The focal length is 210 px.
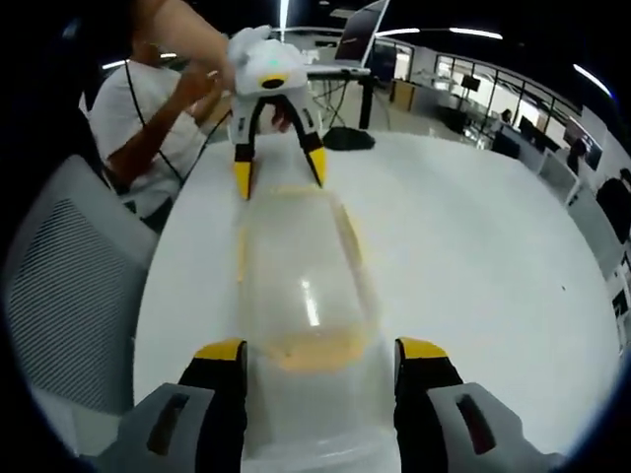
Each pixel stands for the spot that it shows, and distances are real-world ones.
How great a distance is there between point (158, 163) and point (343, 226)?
0.542 metres

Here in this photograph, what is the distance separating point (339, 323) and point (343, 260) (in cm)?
6.3

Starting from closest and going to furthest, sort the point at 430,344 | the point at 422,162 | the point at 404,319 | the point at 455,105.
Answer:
1. the point at 430,344
2. the point at 404,319
3. the point at 422,162
4. the point at 455,105

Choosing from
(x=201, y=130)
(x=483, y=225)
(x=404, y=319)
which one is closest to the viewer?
(x=404, y=319)

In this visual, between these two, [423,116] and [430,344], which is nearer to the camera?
[430,344]

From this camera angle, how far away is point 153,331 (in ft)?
0.443

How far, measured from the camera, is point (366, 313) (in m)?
0.162

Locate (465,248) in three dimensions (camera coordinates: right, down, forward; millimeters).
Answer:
(181, 7, 212)

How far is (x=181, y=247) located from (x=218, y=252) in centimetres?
5.1

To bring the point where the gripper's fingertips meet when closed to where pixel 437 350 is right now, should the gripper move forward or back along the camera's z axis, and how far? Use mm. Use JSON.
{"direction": "back", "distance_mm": 49}

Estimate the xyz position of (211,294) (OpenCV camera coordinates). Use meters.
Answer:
(-0.098, 0.046, 0.168)

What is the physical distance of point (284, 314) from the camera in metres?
0.160

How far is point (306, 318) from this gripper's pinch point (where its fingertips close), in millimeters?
38

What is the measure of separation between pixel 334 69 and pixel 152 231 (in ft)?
1.674

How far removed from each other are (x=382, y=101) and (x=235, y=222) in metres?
5.388

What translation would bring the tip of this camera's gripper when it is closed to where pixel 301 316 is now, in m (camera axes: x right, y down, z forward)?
(-0.026, 0.004, 0.032)

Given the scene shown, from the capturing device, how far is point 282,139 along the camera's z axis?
39.2cm

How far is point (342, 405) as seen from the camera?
0.114 m

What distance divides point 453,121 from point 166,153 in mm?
4914

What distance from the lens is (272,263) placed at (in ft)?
0.630

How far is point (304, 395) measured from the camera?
0.389ft

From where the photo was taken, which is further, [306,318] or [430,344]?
[306,318]

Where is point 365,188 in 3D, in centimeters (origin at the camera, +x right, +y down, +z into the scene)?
(6.4, -7.5, 27.7)

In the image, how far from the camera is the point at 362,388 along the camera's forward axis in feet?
0.401

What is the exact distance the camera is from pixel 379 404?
0.113m

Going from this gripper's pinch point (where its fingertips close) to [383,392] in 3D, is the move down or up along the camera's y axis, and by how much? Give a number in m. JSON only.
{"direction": "down", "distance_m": 0.054}

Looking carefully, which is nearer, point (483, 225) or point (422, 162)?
point (483, 225)
